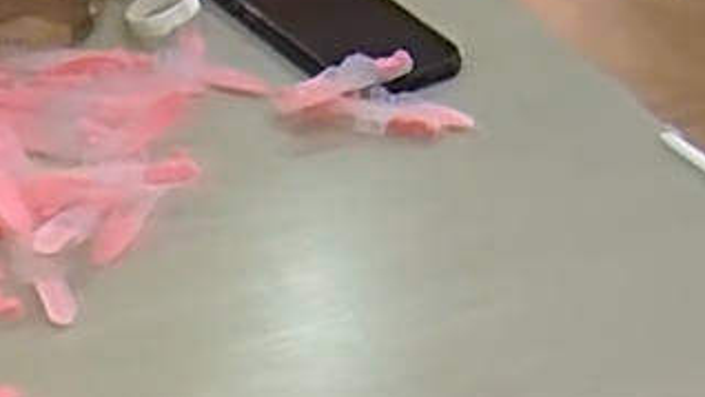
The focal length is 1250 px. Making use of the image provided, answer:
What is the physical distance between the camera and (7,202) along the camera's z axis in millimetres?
493

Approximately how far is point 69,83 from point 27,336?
0.162m

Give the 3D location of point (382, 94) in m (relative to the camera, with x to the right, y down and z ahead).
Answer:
(0.014, -0.049, 0.586)

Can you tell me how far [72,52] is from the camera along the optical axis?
604 mm

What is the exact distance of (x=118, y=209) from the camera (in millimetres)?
507

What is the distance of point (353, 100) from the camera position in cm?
58.2

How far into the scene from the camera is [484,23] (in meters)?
0.646

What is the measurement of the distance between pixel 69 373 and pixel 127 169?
0.343 feet

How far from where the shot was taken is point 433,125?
576 mm

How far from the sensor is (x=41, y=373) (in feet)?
1.442

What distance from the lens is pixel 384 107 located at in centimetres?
57.9

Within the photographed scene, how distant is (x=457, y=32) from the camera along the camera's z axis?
0.645m

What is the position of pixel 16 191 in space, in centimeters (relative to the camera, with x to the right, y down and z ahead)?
(-13.4, -0.3, 50.0)

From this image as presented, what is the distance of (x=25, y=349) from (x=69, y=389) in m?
0.025

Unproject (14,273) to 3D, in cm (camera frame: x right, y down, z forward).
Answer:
(-12.8, 2.9, 47.4)
